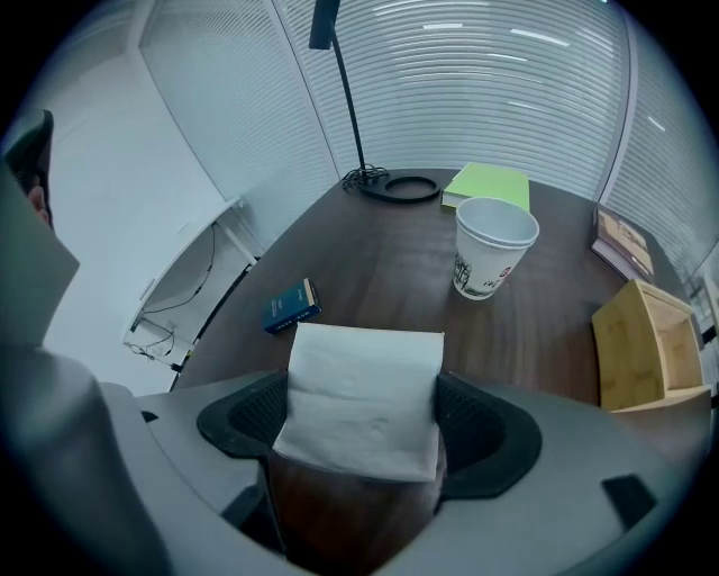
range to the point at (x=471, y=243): 11.9 centimetres.
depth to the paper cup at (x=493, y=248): 10.5 centimetres.
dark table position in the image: (x=393, y=270)
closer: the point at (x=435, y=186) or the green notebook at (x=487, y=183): The green notebook at (x=487, y=183).
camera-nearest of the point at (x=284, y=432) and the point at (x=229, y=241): The point at (x=284, y=432).
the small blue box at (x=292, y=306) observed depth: 20.9 centimetres.
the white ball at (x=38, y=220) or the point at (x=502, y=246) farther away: White ball not found.
